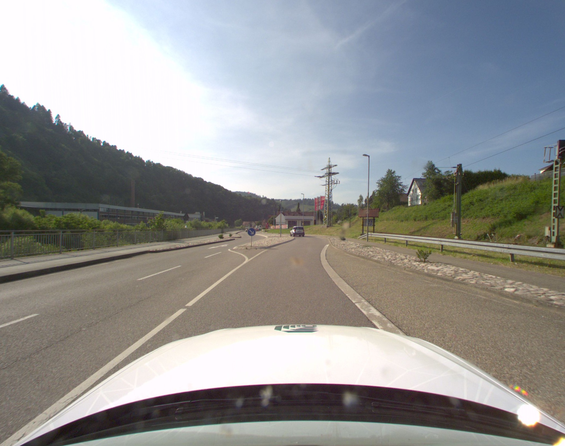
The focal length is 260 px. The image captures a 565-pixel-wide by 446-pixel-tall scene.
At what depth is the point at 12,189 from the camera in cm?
7344

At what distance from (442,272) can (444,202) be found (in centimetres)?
4723

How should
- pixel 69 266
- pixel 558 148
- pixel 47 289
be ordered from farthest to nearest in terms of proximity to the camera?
pixel 558 148, pixel 69 266, pixel 47 289

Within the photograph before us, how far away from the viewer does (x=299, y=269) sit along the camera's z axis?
9.31 m

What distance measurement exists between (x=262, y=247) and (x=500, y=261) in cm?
1342

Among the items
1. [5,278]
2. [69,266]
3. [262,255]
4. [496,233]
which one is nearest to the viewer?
[5,278]

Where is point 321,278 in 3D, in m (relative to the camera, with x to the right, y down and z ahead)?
(1.16, 1.61, 7.57)

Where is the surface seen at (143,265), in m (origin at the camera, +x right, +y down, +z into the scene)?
(-5.85, 1.76, 11.14)

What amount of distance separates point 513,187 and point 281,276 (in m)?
35.5

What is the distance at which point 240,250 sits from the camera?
56.9ft

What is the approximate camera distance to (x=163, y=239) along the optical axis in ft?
90.2

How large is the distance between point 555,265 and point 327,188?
43347mm

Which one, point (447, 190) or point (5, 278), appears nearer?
point (5, 278)

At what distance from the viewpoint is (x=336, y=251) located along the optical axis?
15.5 metres

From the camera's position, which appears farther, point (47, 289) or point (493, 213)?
point (493, 213)

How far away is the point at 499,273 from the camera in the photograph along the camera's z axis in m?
7.31

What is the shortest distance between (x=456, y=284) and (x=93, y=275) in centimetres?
1095

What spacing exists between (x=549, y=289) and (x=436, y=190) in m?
59.9

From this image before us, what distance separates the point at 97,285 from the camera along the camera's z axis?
719cm

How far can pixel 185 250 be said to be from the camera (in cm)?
1857

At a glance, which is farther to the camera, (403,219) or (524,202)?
(403,219)

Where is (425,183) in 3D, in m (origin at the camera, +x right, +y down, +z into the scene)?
(33.96, -9.26, 59.94)

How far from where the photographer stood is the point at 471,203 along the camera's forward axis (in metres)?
34.8
